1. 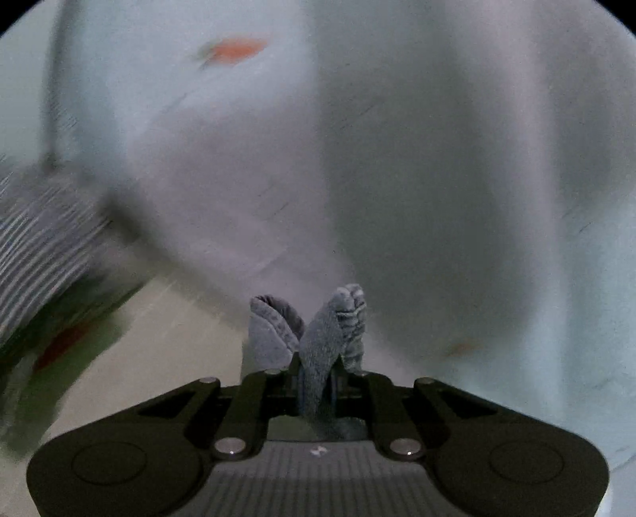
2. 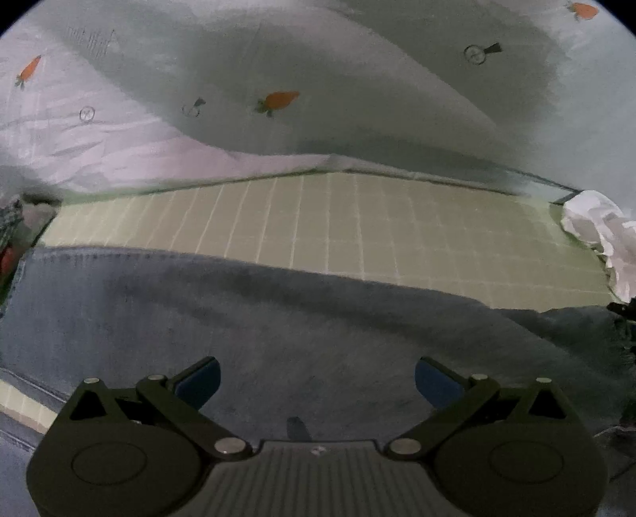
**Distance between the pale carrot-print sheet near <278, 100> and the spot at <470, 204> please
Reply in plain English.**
The straight-line distance between the pale carrot-print sheet near <278, 100> and the spot at <470, 204> is 31.9cm.

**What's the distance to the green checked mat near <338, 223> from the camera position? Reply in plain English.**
From the lens, the green checked mat near <338, 223> is about 36.0cm away.

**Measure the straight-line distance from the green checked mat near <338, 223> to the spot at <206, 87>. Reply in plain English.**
The distance from the green checked mat near <338, 223> to the spot at <206, 87> is 26.7cm.

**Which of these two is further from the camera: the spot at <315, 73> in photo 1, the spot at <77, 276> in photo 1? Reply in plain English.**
Of the spot at <315, 73> in photo 1 and the spot at <77, 276> in photo 1, the more distant from the viewpoint is the spot at <315, 73> in photo 1.

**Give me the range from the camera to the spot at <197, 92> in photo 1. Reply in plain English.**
From where the picture was taken, the spot at <197, 92> in photo 1 is about 24.1cm away.

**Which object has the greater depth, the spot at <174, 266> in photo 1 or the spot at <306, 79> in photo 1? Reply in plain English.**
Of the spot at <174, 266> in photo 1 and the spot at <306, 79> in photo 1, the more distant from the viewpoint is the spot at <174, 266> in photo 1.

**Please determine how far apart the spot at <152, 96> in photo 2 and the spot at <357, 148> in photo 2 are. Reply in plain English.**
The spot at <152, 96> in photo 2 and the spot at <357, 148> in photo 2 sit about 32.3cm from each other.

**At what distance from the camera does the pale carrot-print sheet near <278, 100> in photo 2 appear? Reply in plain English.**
The camera sees the pale carrot-print sheet near <278, 100> in photo 2 at a depth of 33.4cm.

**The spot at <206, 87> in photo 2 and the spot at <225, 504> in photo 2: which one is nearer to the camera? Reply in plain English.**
Depth-wise, of the spot at <206, 87> in photo 2 and the spot at <225, 504> in photo 2, the nearer is the spot at <225, 504> in photo 2.

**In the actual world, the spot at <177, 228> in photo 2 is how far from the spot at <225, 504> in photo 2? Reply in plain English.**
The segment joining the spot at <177, 228> in photo 2 and the spot at <225, 504> in photo 2 has a length of 37.2cm.

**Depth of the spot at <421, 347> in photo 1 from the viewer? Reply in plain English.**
The scene depth at the spot at <421, 347> in photo 1 is 39.8cm.

